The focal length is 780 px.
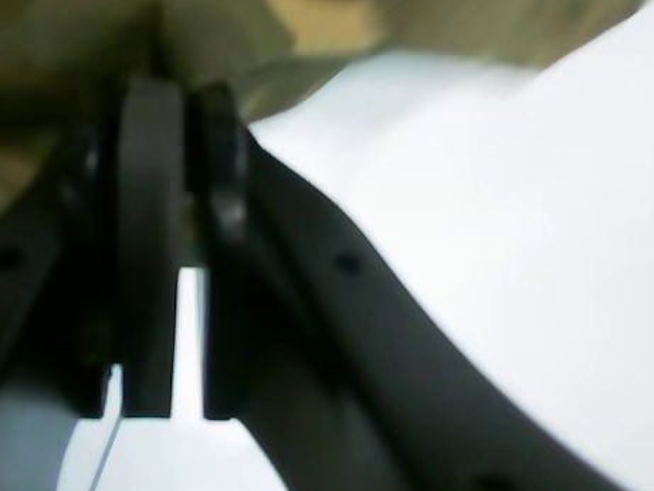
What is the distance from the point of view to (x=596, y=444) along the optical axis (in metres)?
0.279

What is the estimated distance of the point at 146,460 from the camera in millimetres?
233

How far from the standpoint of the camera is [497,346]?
0.258 m

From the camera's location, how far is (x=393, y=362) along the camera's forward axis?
0.072 m

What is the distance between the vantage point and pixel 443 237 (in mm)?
241

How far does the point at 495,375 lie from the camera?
260 millimetres

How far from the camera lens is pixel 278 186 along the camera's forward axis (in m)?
0.095

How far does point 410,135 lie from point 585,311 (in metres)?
0.083

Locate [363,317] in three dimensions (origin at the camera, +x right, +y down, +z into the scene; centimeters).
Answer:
(0.3, 0.7, 7.6)

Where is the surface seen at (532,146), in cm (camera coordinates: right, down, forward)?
(5.8, -2.9, 24.1)

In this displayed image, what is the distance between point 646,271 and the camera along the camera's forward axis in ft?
0.872

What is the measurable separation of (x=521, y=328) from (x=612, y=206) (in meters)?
0.046

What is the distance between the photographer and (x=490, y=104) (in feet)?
0.766

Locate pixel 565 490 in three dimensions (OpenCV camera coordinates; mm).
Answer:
(17, 18, 62)
